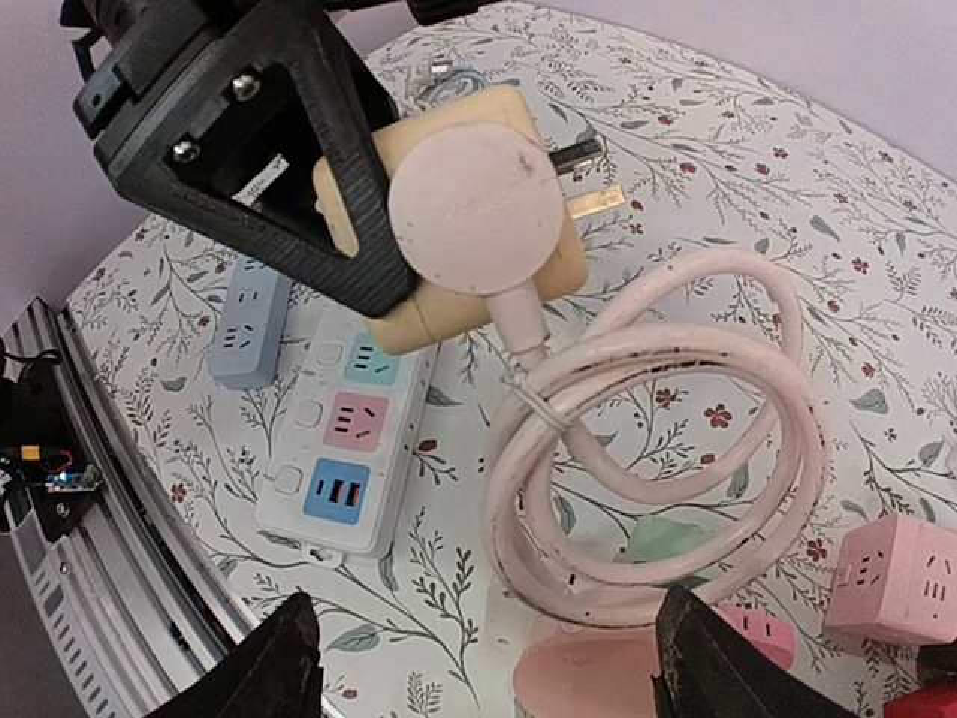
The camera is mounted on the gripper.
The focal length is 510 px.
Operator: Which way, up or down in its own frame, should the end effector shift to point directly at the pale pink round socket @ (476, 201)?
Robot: It's up.
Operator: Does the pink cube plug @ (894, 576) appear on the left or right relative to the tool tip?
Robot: Right!
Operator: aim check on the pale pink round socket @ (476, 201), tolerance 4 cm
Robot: no
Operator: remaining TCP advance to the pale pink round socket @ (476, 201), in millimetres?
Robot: Still 39 mm.
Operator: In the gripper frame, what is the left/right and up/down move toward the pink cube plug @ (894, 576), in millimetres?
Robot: The gripper should go 200 mm right and 83 mm down.
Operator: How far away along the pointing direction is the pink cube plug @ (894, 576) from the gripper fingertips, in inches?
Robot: 2.0 in along the approach axis.
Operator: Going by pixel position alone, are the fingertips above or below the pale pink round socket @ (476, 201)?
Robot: The fingertips appear below the pale pink round socket @ (476, 201) in the photo.
